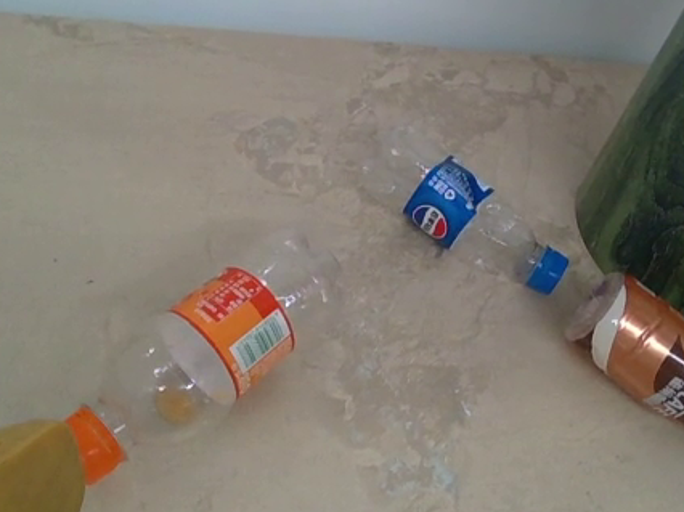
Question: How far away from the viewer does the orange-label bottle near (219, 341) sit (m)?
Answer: 0.300 m

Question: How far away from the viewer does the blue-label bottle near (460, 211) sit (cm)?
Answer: 40.5 cm

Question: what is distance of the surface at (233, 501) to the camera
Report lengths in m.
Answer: 0.316 m

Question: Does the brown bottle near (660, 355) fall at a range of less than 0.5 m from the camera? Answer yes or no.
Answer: Yes

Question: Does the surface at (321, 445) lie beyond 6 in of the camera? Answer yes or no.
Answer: Yes

